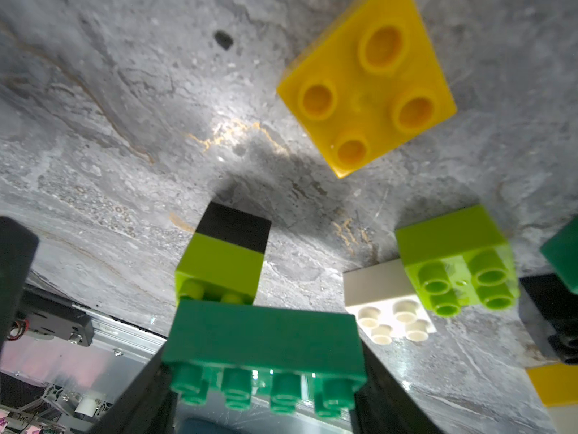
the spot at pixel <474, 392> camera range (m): 0.209
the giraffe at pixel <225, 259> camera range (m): 0.094
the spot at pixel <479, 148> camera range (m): 0.086
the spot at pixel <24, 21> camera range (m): 0.068
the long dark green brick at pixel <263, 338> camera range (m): 0.074
